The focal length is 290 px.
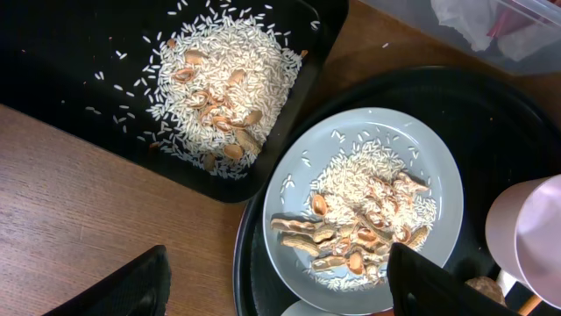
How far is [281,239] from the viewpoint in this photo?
25.0 centimetres

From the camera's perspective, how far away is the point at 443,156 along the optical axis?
26.6 cm

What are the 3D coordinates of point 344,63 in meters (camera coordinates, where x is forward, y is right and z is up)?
(0.258, 0.057, 0.086)

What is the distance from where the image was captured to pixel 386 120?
255 millimetres

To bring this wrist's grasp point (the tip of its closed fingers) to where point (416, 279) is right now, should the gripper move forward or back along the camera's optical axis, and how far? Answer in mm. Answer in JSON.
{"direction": "back", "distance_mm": 19}

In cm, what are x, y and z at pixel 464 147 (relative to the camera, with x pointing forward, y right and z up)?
(28.0, 18.1, 1.2)

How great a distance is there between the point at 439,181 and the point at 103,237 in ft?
1.009

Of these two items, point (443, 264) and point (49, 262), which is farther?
point (443, 264)

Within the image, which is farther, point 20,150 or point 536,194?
point 536,194

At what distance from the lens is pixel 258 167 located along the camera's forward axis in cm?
23.8

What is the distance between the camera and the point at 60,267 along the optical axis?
0.771 feet

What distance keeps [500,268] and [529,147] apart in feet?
0.430

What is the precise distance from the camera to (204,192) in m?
0.211

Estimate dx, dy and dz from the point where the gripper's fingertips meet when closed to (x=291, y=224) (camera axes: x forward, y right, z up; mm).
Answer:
(156, 10, -24)

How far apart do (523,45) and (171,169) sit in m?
0.309

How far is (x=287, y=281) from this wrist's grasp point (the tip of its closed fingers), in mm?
171

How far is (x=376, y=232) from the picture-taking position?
0.265 metres

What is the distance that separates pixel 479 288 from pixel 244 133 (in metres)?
0.278

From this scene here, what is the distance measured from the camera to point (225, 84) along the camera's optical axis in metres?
0.233

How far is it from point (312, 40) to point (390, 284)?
0.209 meters

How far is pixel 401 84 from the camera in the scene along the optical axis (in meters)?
0.256

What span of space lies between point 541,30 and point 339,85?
15.1 cm

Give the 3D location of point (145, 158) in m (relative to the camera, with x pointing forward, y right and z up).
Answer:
(0.221, -0.105, 0.000)

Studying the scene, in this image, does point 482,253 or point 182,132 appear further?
point 482,253

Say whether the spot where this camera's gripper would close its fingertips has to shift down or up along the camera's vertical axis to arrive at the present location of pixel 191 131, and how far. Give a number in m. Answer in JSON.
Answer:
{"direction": "up", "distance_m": 0.056}
